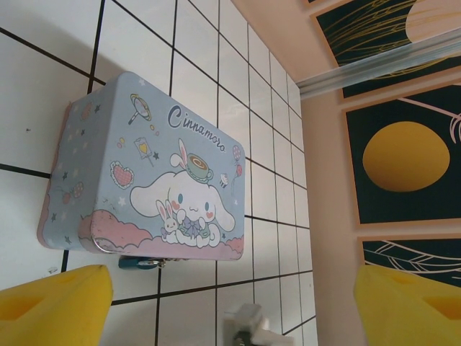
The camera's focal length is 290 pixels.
> need width of the pale blue Cinnamoroll tin at (144,166)
(Unit: metres)
about 0.18 m
> Identify whichever of the small teal padlock at (139,264) and the pale blue Cinnamoroll tin at (144,166) lies farther from the camera.
the small teal padlock
> distance from the pale blue Cinnamoroll tin at (144,166) to the small teal padlock at (139,264), in metres?
about 0.09 m
